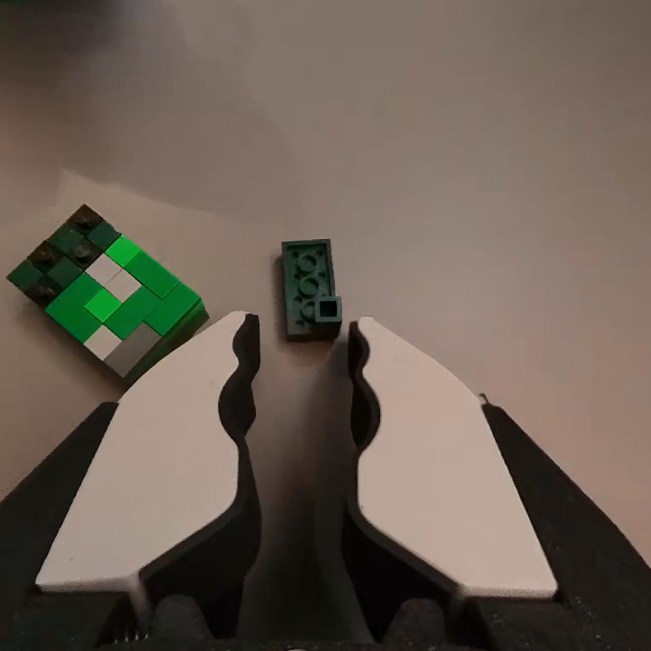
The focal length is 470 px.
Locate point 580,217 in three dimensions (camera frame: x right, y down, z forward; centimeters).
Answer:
(8.9, -3.7, 17.4)

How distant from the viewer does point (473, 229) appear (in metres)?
0.17

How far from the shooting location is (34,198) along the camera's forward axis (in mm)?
162

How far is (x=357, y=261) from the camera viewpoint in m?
0.16

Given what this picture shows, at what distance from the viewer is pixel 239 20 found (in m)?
0.20

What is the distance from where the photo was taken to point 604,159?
7.19 inches

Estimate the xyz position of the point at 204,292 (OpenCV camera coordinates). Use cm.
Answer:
(-4.1, -1.0, 15.4)

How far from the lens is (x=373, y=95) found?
18.6cm

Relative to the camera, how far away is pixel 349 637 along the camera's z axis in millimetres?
123

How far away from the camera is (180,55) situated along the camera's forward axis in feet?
0.61

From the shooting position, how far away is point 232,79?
0.605 ft

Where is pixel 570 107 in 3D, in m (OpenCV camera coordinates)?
(0.092, -0.082, 0.190)
